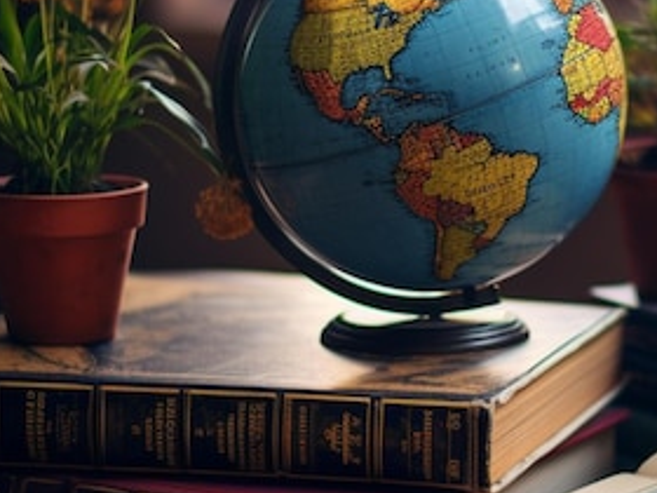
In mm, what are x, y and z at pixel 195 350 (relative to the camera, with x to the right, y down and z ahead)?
(-102, 81, 1440)

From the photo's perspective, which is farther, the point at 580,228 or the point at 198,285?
the point at 580,228

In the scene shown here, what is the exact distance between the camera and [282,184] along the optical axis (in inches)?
54.0

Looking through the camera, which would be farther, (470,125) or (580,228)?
(580,228)

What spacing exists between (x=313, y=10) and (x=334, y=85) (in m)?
0.06

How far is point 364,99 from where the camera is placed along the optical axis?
1.31 meters

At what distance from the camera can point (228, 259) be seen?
344 centimetres

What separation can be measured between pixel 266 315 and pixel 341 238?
218 mm

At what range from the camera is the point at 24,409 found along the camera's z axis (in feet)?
4.47

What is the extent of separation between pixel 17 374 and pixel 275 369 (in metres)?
0.19

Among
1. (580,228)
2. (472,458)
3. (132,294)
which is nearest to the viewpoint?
(472,458)

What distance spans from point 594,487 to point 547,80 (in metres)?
0.29

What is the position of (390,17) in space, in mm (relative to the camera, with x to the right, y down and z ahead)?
(44, -160, 1306)

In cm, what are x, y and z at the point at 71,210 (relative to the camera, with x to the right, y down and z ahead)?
(-20, -3, 144)

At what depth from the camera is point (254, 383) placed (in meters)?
1.33

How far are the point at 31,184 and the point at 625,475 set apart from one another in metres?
0.51

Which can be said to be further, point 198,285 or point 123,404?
point 198,285

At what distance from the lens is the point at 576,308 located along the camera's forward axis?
154cm

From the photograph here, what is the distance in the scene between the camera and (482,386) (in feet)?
4.26

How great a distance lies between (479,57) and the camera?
130 centimetres

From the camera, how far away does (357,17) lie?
51.8 inches

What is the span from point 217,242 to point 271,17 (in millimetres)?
2074

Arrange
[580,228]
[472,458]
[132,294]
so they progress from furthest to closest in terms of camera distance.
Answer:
[580,228], [132,294], [472,458]
